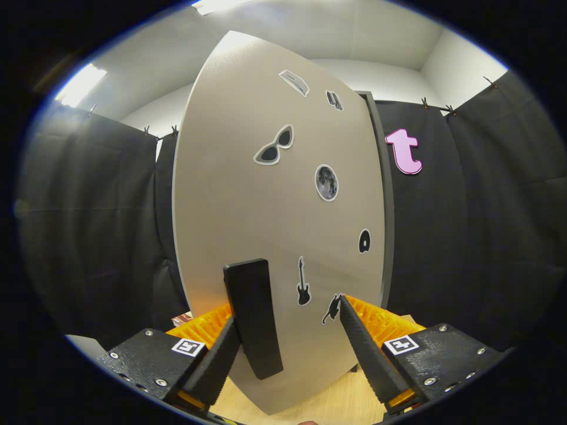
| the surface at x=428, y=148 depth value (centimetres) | 75.0 |
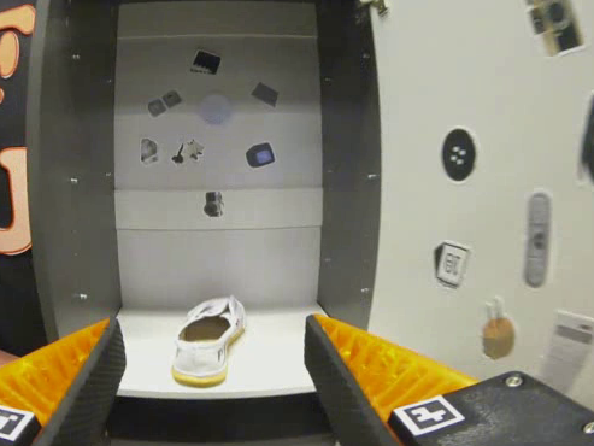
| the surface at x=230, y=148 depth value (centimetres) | 61.8 |
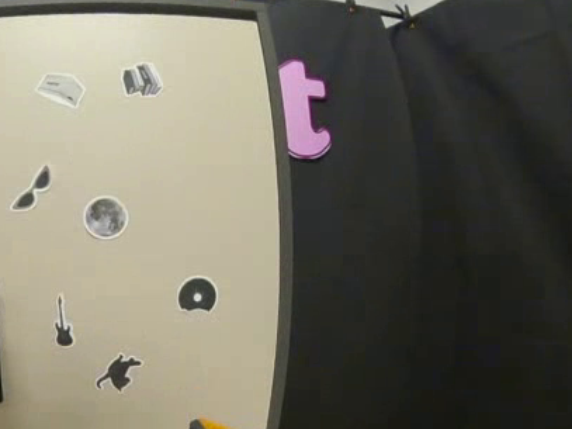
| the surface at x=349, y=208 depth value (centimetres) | 120.3 |
